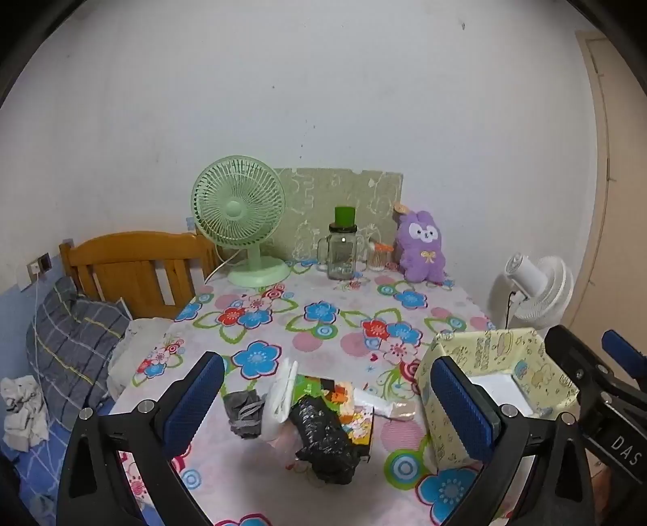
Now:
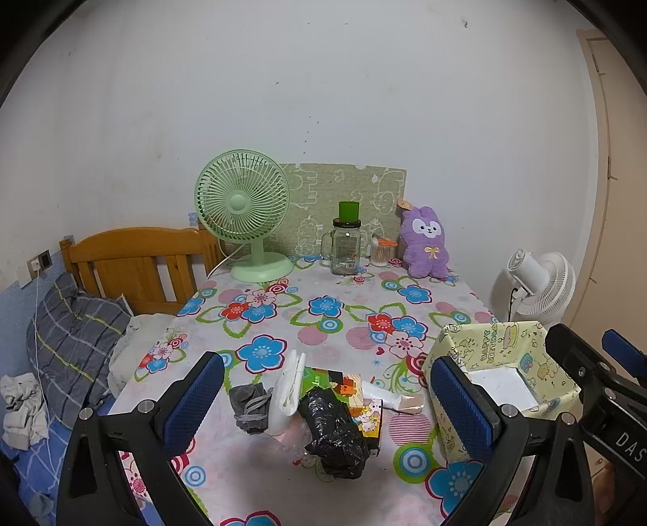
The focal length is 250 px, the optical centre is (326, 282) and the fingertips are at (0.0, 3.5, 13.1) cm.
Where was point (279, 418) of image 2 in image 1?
[272, 424]
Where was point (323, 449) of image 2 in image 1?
[313, 455]
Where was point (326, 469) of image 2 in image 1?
[317, 474]
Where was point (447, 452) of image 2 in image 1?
[437, 459]
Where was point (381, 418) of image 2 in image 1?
[372, 425]
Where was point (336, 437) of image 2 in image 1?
[326, 444]
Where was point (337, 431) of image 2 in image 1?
[327, 439]
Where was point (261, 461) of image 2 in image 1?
[254, 465]
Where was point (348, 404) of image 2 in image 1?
[339, 412]
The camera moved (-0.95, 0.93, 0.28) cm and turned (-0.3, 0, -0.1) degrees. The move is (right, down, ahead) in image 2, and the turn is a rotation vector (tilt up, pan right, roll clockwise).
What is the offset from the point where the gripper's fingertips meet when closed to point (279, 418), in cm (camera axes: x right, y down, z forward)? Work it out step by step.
In image 1: (272, 424)
Lens distortion: too large to triangulate
Estimated depth ≈ 22.2 cm
Right of the camera ≈ -4.7 cm
Down from the camera ≈ 13.6 cm
Offset = (right, down, depth) − fingertips = (-4.7, 13.6, 22.2) − (0.0, 3.5, 13.1) = (-4.7, 10.1, 9.1) cm
Would closing now pinch that exact spot? no
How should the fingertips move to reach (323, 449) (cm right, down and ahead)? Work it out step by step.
In image 1: (313, 455)
Lens distortion: too large to triangulate
Estimated depth ≈ 19.3 cm
Right of the camera ≈ -0.3 cm
Down from the camera ≈ 15.3 cm
Offset = (right, down, depth) − fingertips = (-0.3, 15.3, 19.3) − (0.0, 3.5, 13.1) = (-0.3, 11.8, 6.2) cm
Would closing now pinch that exact spot? no
